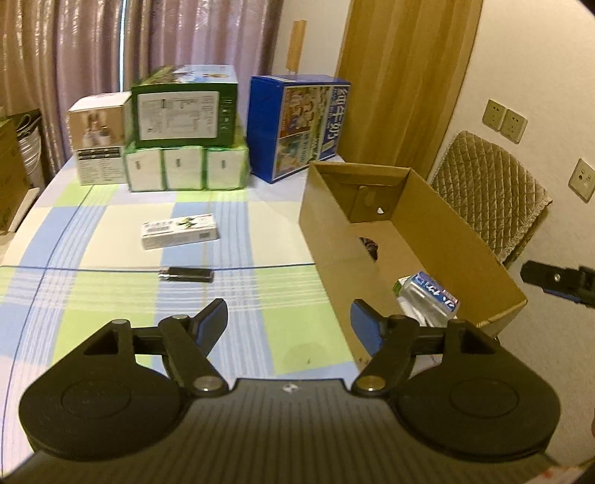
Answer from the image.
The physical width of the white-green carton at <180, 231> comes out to 4.6cm.
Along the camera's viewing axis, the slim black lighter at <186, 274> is 38.1cm out.
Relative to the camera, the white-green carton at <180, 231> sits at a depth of 41.5cm.
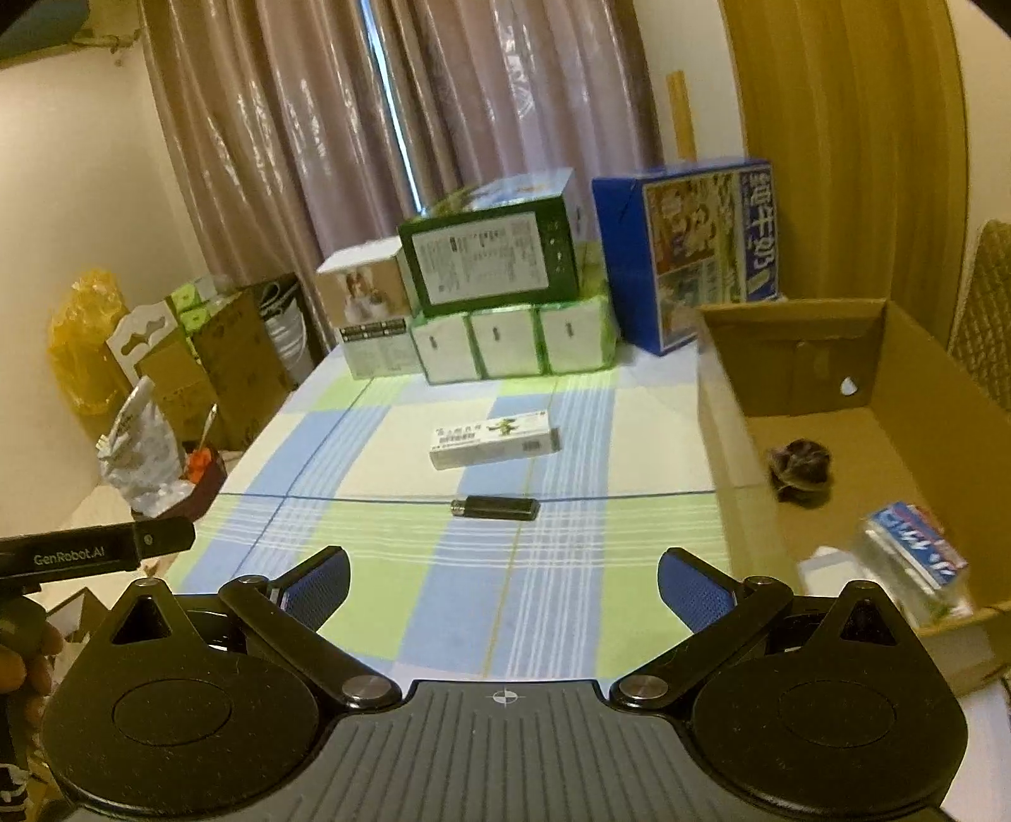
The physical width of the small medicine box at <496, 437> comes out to 4.4cm.
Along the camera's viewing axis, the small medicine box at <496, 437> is 47.4cm out.
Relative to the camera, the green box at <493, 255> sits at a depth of 51.8cm.
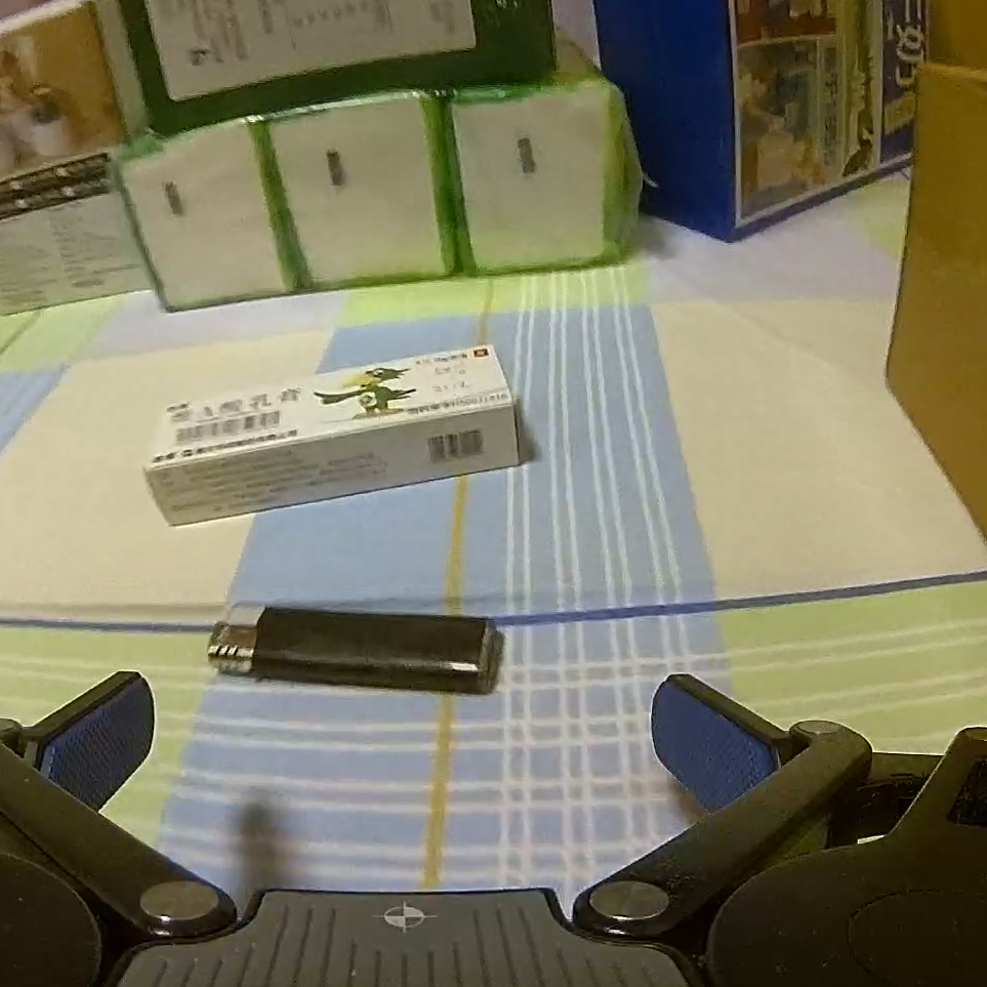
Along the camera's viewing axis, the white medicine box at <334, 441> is 24.7cm out.
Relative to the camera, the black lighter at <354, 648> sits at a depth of 20.5cm.
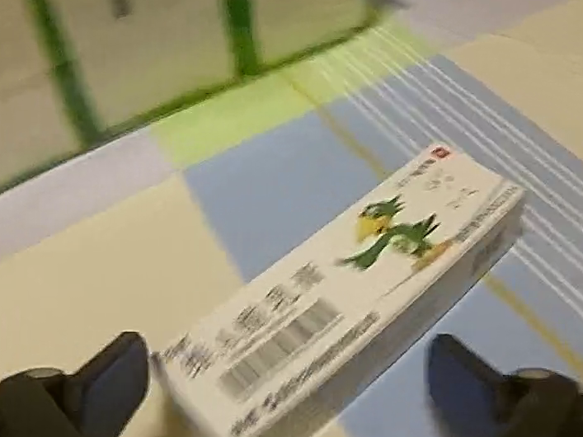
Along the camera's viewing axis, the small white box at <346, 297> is 17.0cm out.
